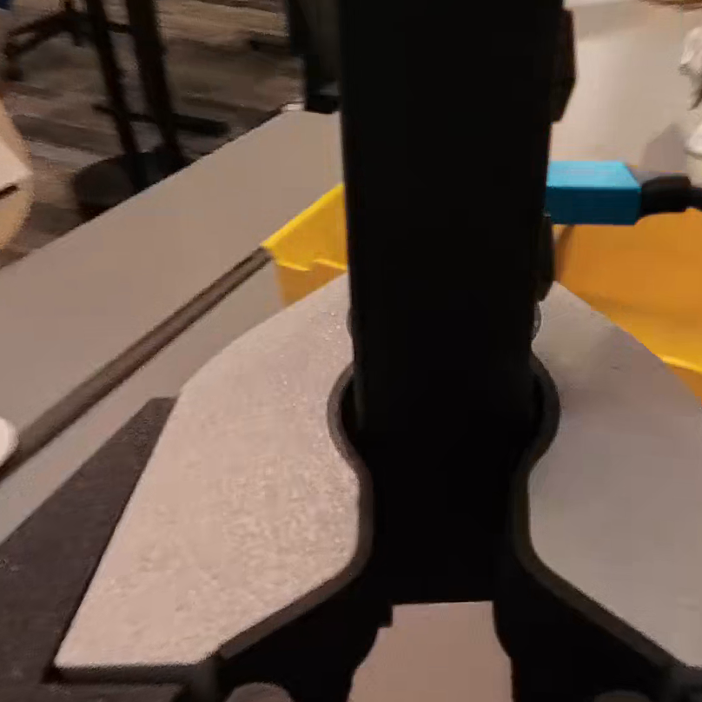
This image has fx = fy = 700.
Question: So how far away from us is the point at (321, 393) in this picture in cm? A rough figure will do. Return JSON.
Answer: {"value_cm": 10}

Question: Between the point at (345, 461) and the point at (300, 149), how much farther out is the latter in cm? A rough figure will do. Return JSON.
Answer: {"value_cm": 71}

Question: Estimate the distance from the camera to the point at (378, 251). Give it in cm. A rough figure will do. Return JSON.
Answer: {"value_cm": 7}

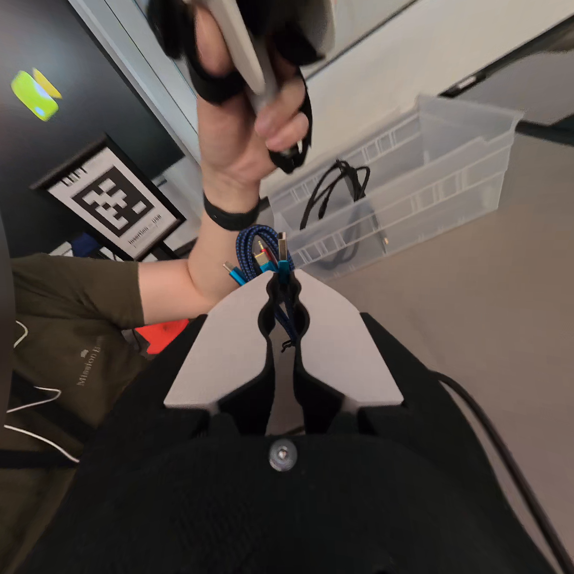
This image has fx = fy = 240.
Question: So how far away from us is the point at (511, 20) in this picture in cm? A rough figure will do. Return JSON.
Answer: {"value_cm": 199}

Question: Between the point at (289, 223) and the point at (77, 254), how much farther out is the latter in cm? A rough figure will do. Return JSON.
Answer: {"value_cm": 96}

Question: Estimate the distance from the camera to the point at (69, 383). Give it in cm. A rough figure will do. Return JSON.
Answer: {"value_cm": 31}

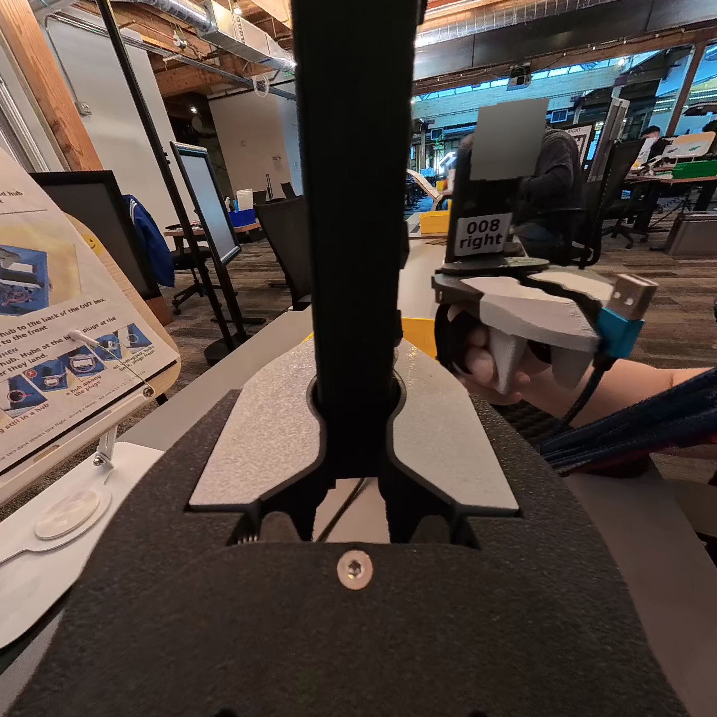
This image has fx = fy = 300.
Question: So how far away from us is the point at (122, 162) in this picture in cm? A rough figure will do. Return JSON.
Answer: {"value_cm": 409}

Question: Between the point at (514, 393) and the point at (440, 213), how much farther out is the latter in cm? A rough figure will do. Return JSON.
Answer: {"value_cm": 166}

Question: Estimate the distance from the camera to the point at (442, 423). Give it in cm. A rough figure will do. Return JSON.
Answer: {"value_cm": 8}

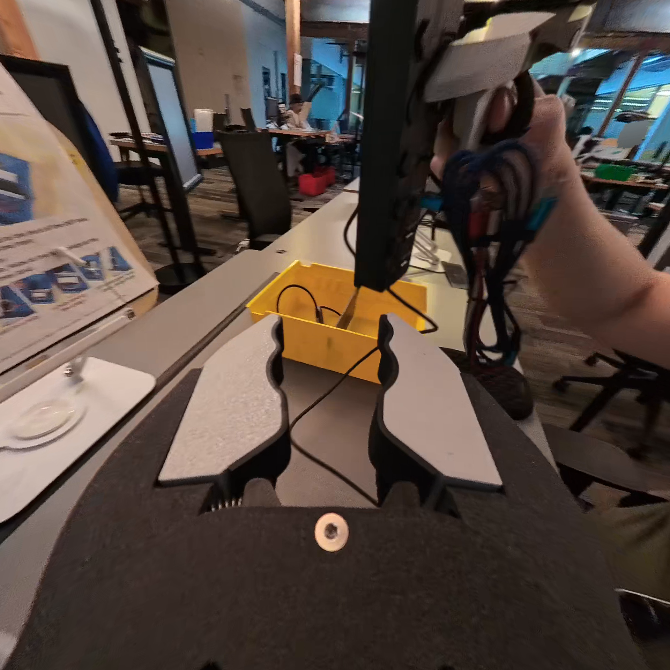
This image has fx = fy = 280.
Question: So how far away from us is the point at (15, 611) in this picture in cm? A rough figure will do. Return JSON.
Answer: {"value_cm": 24}

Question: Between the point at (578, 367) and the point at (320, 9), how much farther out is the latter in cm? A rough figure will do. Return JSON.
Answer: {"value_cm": 316}

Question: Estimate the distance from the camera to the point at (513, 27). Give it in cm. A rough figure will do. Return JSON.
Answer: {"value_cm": 13}

